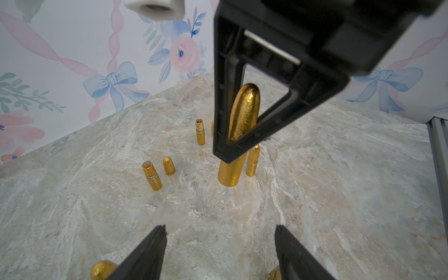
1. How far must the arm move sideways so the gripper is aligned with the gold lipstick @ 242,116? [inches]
right by 0.6
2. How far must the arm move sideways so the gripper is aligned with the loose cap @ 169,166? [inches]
left by 3.9
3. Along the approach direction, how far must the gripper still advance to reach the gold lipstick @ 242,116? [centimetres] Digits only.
3.7
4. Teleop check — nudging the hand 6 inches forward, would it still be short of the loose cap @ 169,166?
yes
